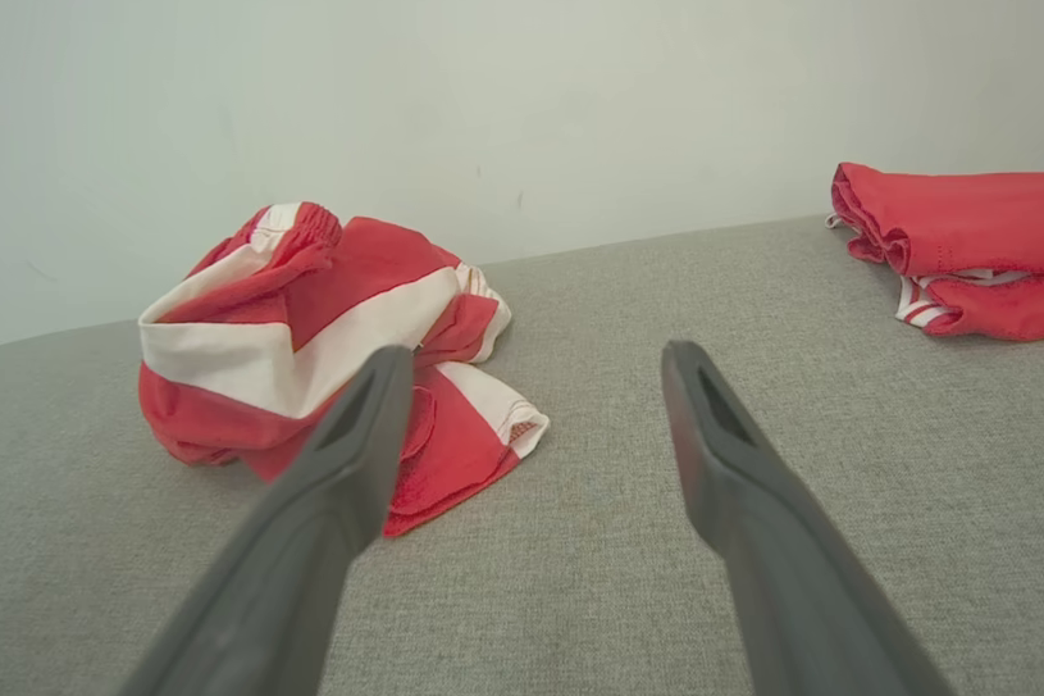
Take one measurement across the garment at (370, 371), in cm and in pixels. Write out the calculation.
Actual size ≈ 15.5 cm
Edges: (162, 297), (542, 433)
Size in pixels = √((542 − 162)² + (433 − 297)²) = 404 px
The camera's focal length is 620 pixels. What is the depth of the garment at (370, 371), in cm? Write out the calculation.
Distance from the camera = focal length × actual size / size in pixels = 620 × 15.5 / 404 = 23.8 cm
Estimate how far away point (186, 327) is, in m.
0.224
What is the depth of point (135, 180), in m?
0.642
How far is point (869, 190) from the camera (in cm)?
36.9
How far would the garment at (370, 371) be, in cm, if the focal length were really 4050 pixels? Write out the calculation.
Distance from the camera = focal length × actual size / size in pixels = 4050 × 15.5 / 404 = 155.4 cm
